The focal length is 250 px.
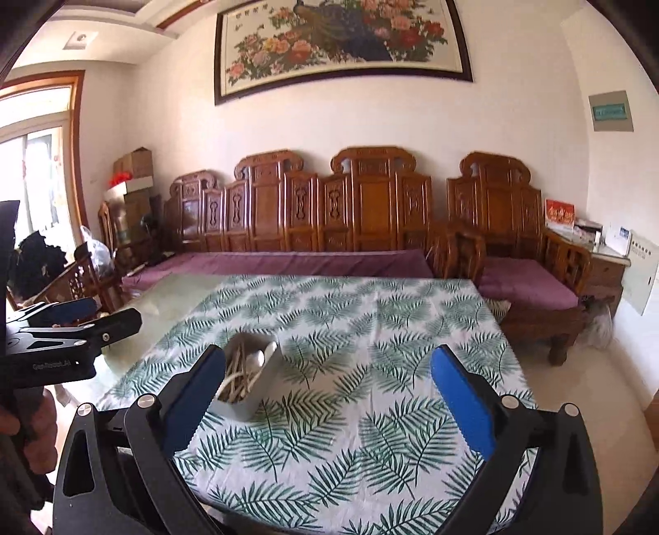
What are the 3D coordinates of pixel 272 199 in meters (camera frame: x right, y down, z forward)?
(-0.366, -0.519, 1.605)

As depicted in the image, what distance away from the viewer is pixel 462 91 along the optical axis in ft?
3.615

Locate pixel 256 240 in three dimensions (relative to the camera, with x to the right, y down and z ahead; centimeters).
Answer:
(-49.1, -25.9, 168.3)

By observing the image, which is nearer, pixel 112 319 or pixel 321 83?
pixel 112 319

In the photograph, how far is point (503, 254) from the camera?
130.5cm

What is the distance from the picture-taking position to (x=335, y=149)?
1464 millimetres

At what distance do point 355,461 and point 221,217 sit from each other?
1.787 meters

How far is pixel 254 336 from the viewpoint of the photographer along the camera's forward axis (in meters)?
0.570

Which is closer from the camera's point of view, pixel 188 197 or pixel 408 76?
pixel 408 76

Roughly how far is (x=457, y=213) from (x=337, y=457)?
4.742 feet

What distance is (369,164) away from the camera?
141.9cm

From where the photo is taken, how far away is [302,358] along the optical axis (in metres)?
0.559

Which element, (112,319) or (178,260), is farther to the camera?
(178,260)

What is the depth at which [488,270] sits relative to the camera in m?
1.098

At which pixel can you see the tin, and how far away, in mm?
(257, 393), 430 mm

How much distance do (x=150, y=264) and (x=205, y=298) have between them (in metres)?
1.203

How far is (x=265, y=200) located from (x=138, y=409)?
1.694 metres

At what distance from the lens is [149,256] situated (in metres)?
1.699
